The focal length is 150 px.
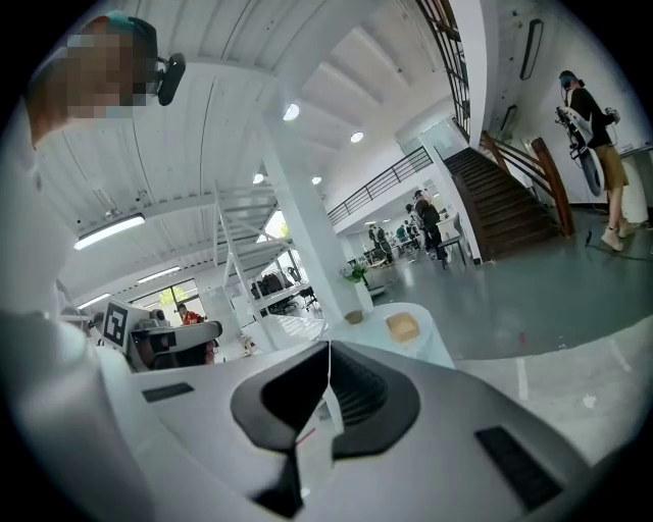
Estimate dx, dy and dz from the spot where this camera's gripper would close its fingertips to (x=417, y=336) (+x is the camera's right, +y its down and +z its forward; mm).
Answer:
(346, 220, 403)

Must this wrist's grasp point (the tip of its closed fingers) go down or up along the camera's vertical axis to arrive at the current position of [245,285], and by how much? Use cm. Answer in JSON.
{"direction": "down", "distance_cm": 7.6}

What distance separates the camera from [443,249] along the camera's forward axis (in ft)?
7.642

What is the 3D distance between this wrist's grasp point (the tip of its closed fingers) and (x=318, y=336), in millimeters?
1122

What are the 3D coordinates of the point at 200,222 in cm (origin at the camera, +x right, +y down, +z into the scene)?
(-252.0, -83.7, 247.7)

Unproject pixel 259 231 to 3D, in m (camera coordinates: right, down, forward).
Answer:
(-0.502, -0.243, 1.058)

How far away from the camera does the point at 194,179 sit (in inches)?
59.99

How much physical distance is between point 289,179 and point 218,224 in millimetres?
794

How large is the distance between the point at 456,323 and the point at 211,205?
326.5 cm

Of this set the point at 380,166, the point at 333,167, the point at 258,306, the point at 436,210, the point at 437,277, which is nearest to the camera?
the point at 258,306

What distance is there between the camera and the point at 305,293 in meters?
3.901

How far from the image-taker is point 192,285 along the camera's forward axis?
3892 millimetres

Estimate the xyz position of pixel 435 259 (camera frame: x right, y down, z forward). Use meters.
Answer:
(2.321, -0.125, 2.982)

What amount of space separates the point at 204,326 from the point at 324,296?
911mm

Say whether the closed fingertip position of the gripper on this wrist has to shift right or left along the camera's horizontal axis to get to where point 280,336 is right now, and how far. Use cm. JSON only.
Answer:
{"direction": "left", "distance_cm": 46.2}

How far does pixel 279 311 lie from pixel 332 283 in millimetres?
3670

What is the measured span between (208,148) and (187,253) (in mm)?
2815

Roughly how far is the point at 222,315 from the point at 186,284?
1542 mm

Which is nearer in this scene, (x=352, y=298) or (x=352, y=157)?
(x=352, y=298)

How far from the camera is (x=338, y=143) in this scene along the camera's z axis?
15.948ft

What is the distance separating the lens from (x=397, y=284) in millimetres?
2624

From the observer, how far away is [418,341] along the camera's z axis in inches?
19.10

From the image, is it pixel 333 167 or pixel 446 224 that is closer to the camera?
pixel 446 224

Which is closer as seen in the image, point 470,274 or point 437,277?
point 470,274

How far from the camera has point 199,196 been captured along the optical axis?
1.800m

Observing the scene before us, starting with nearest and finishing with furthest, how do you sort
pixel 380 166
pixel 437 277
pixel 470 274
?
pixel 470 274
pixel 437 277
pixel 380 166

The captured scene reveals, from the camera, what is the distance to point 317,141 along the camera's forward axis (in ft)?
14.620
